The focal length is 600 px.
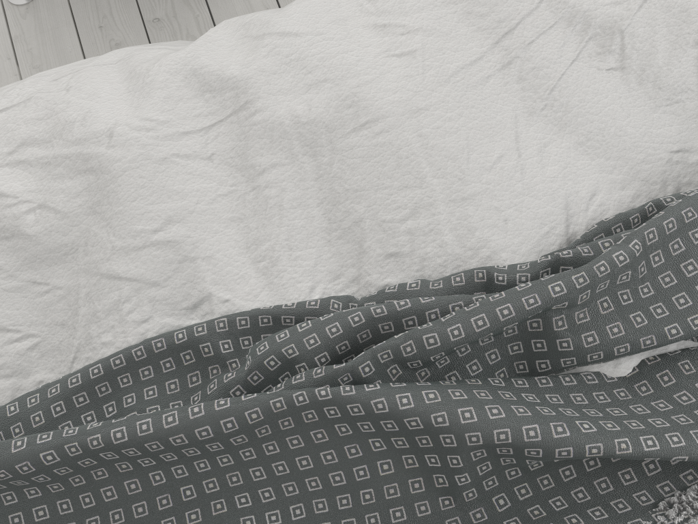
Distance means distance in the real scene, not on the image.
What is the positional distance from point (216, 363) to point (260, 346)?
0.06 meters

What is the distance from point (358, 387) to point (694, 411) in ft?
0.93

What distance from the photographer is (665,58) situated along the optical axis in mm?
655

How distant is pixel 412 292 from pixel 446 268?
5 cm

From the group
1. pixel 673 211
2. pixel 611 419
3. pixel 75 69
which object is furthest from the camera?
pixel 75 69

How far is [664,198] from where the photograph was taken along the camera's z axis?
1.99 ft

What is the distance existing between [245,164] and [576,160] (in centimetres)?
35

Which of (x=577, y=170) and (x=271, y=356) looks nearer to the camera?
(x=271, y=356)

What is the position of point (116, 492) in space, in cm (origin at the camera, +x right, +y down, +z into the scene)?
(-21, 21, 55)

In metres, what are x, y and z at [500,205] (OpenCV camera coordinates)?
(0.15, -0.06, 0.60)

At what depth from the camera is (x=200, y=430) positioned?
0.51 m

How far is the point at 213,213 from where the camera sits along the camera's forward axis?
25.5 inches

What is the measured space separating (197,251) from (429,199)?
0.80ft

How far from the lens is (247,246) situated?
64cm

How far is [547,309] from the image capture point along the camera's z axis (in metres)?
0.52

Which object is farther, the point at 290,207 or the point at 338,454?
the point at 290,207

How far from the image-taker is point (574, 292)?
0.51 m

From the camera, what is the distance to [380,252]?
2.01ft

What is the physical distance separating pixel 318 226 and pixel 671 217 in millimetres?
336

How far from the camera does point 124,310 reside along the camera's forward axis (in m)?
0.62

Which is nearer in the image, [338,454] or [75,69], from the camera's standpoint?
[338,454]

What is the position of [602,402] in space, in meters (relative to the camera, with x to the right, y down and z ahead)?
(0.22, 0.12, 0.53)

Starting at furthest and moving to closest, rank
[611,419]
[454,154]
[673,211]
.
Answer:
[454,154], [673,211], [611,419]
